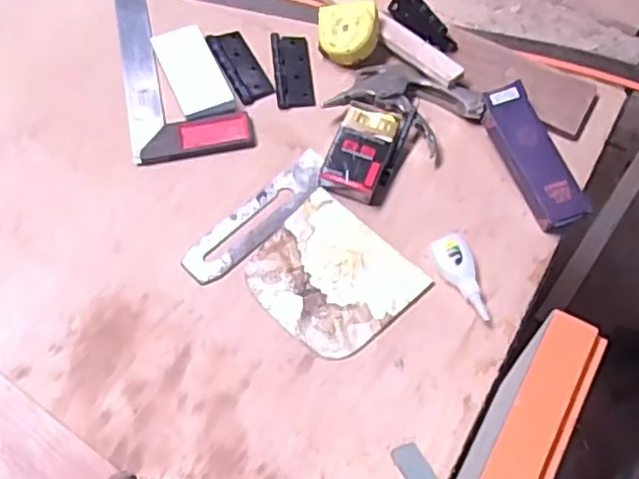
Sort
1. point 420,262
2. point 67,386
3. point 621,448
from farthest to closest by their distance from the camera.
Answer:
1. point 621,448
2. point 420,262
3. point 67,386

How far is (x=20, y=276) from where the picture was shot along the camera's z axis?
59.6cm

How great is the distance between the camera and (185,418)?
0.544 m

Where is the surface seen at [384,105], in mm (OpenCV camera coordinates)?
(68, -142, 683)

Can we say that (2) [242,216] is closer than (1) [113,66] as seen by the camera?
Yes

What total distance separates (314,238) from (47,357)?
10.53 inches

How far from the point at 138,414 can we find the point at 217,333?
97 mm

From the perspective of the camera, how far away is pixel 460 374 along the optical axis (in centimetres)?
57.6

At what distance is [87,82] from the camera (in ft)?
2.307

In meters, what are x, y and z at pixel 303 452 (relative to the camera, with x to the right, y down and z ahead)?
(-0.013, 0.177, 0.537)

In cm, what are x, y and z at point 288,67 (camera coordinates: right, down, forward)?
(-3.6, -19.4, 72.5)

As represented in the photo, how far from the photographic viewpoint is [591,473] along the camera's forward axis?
1.380m

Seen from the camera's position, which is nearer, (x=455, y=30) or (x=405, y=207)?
(x=405, y=207)

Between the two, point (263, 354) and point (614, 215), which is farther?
point (614, 215)

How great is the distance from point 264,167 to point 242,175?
24 mm

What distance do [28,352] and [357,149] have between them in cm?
36.1

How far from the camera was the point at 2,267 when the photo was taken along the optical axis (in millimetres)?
598

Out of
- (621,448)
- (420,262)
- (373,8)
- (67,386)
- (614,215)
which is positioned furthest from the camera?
(614,215)

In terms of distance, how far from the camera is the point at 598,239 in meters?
1.643

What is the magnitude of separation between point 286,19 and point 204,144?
0.200m

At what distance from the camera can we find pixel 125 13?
75.2 cm

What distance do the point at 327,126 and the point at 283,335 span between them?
0.772 ft

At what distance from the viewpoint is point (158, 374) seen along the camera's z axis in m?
0.561
